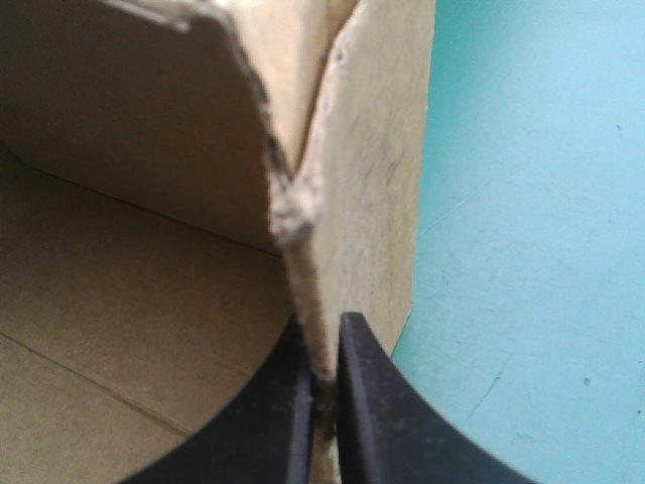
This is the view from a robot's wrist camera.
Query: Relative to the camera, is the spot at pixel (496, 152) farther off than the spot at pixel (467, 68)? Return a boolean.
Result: False
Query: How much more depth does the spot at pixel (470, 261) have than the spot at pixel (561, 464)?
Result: The spot at pixel (470, 261) is farther by 2.4 in.
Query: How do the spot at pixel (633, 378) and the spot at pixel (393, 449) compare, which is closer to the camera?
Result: The spot at pixel (393, 449) is nearer.
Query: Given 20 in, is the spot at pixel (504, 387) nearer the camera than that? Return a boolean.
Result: True
